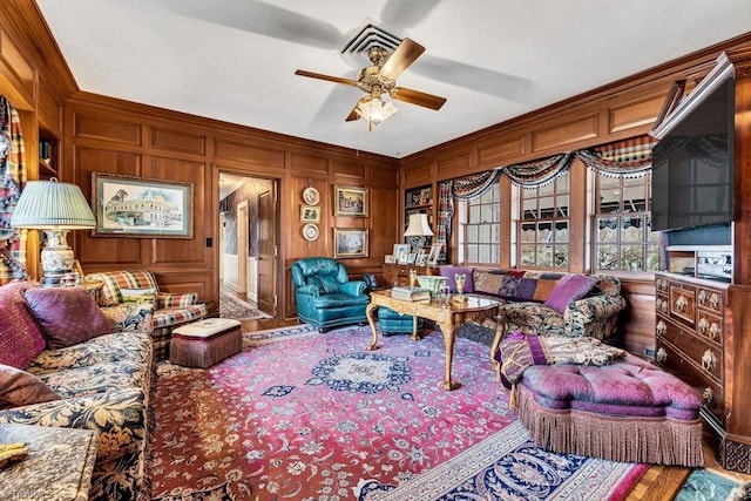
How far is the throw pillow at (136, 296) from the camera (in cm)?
346.9
